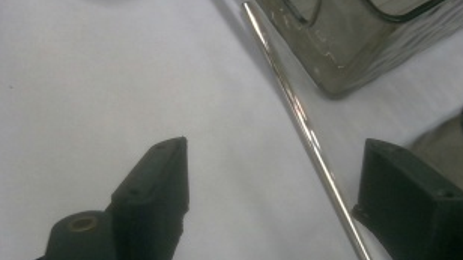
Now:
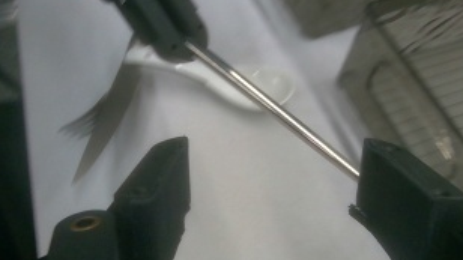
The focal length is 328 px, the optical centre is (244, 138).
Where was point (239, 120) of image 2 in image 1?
[92, 2]
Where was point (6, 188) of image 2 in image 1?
out of view
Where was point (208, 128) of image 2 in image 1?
[53, 17]
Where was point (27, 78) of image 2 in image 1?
out of view
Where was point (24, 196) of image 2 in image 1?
out of view
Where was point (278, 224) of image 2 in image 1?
[148, 110]
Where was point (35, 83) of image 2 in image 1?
out of view
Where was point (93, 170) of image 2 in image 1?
out of view
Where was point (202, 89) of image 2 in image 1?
out of view
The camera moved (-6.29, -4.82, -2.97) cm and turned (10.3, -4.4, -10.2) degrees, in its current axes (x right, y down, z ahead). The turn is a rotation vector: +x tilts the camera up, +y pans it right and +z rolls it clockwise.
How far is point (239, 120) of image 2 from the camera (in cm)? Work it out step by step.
In image 1: (92, 2)
Lens distortion: small
Corrected for the turn = (92, 2) rotated by (-10.3, 4.4, 10.2) degrees = (148, 49)
Disparity in x = 148 - 239 = -91 px
Pixels from centre = 148 - 244 = -96 px
Depth = (focal length * move right - pixels from centre * move ahead) / disparity = (328 * (-6.29) - (-96) * (-2.97)) / (-91) = (-2063.12 - 285.12) / (-91) = -2348.24 / (-91) = 25.8 cm
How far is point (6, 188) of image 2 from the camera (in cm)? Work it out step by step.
In image 1: out of view, so can't triangulate
Depth ~ 26.5 cm
